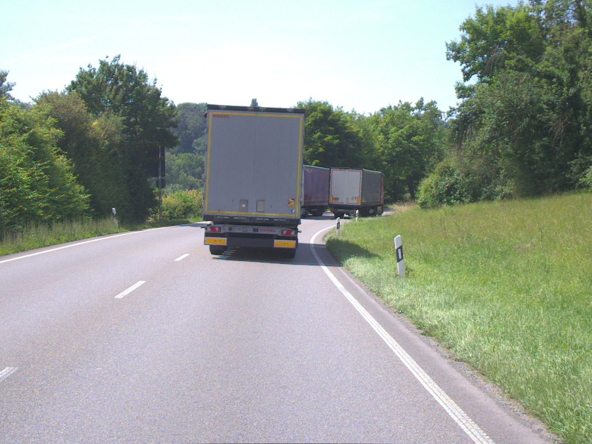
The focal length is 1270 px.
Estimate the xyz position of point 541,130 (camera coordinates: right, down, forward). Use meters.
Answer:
(14.61, -5.40, 75.52)

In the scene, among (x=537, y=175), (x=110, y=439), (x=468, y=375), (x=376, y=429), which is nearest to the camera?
(x=110, y=439)

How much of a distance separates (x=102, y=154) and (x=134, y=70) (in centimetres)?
976

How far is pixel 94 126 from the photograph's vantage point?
2227 inches

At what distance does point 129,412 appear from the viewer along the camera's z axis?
9087mm

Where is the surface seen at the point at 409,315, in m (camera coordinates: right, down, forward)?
(1.58, 1.29, 17.71)

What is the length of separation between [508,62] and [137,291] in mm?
60506

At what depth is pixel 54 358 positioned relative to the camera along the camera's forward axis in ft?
39.8

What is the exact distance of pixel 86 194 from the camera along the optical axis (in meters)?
50.0

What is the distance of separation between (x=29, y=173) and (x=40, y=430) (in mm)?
34893

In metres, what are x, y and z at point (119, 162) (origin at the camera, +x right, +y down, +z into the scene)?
(-8.53, -2.83, 61.12)

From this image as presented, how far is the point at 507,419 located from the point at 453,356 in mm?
3861

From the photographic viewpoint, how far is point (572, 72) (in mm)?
69954

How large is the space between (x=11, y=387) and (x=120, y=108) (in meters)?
56.9

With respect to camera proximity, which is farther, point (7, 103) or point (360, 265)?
point (7, 103)

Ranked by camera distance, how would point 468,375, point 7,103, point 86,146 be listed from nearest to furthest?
point 468,375 → point 7,103 → point 86,146

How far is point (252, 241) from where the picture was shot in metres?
32.1

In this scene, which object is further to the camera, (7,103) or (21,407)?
(7,103)

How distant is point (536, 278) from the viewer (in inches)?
857

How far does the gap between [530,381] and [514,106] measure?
60.1 metres

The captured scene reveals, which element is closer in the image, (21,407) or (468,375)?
(21,407)

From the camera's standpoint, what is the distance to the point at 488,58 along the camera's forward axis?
7931cm

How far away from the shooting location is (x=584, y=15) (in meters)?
78.3
